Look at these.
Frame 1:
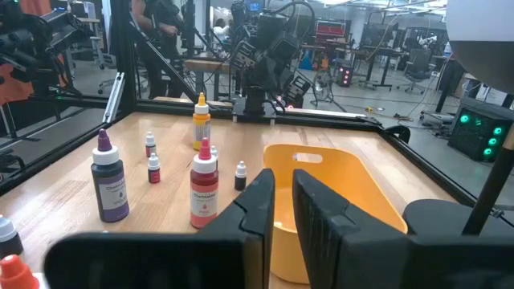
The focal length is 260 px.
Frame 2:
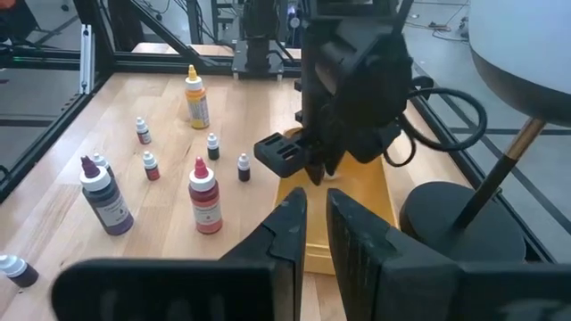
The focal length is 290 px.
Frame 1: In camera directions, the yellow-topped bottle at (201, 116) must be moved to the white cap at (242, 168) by 9 centimetres to the right, 9 centimetres down and 10 centimetres back.
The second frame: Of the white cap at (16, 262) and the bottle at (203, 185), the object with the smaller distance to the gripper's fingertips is the bottle.
